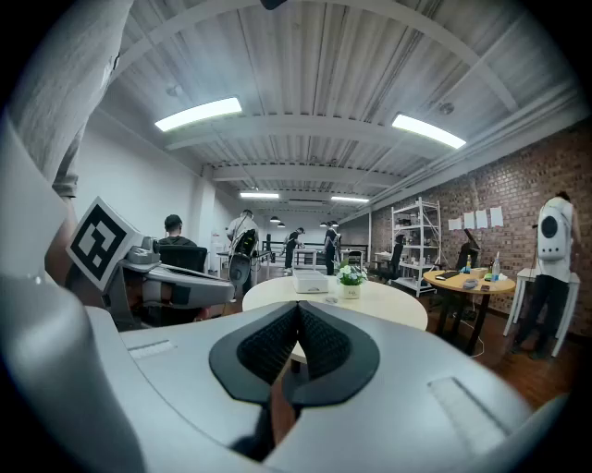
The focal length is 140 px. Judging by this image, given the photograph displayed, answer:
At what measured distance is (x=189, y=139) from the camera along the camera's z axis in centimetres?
177.5

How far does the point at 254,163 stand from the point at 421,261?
4.381m

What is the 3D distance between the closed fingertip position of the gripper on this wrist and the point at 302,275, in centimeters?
84.1

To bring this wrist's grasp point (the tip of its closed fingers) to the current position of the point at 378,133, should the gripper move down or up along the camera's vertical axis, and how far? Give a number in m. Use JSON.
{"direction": "up", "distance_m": 1.644}

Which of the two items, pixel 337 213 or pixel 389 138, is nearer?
pixel 389 138

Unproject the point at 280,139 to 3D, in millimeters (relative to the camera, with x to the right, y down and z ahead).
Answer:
(-328, -1809, 2378)

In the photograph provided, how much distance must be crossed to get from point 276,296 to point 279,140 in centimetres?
275.4

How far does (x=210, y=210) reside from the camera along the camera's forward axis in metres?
3.487

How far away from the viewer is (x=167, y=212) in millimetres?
2291

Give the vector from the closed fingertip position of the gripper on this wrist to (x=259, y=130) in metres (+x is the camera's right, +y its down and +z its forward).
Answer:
(-0.571, -1.599, 1.686)

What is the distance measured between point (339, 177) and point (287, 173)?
1.321m

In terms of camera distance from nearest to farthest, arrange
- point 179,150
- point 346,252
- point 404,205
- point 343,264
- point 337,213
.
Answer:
point 343,264
point 179,150
point 404,205
point 346,252
point 337,213

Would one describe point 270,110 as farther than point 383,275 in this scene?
No

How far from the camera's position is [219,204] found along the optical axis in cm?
419.7

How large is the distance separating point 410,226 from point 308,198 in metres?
3.354

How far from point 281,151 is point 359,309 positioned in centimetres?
314.5

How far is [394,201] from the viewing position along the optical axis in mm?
3685

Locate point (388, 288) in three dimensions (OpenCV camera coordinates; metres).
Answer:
(0.642, 0.398, 0.855)

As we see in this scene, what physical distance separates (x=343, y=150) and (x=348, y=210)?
2.798 m

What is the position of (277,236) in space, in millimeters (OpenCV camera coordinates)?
(-761, 152, 5312)

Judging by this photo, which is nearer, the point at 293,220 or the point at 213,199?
the point at 213,199

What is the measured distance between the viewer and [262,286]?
2.867ft

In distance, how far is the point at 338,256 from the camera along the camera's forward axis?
3.749m

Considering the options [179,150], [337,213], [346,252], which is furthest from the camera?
[337,213]

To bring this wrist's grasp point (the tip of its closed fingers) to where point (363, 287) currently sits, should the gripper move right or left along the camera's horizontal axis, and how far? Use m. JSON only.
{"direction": "right", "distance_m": 0.481}

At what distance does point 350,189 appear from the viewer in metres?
4.721

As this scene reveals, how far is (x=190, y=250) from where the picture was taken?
101.5 cm
